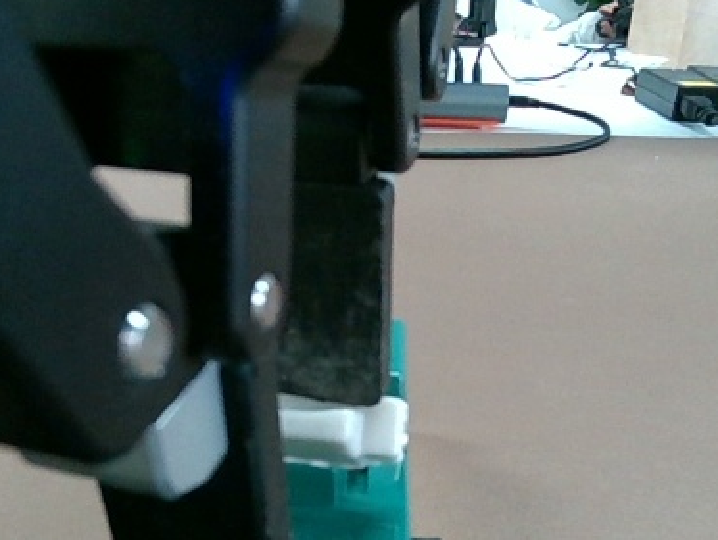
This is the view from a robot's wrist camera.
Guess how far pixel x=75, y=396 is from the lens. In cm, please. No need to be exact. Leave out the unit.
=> 7
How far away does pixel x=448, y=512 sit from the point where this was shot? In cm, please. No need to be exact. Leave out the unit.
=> 19
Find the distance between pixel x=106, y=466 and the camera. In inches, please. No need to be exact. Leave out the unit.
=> 3
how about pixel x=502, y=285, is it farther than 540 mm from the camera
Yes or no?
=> no
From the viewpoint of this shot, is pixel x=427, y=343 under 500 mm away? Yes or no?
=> yes
